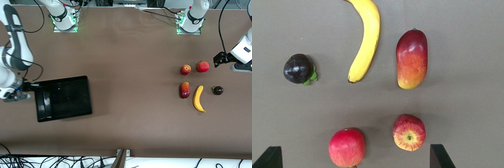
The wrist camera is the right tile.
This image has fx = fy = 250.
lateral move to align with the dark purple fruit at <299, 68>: Left by 0.14 metres.
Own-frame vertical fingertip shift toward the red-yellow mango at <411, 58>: Up.
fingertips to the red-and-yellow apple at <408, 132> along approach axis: 0.32 metres.
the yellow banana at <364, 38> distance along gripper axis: 0.35 metres.
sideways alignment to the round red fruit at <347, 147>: Left by 0.04 metres.
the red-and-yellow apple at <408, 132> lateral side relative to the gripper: Right.
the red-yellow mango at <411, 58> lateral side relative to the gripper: Right.
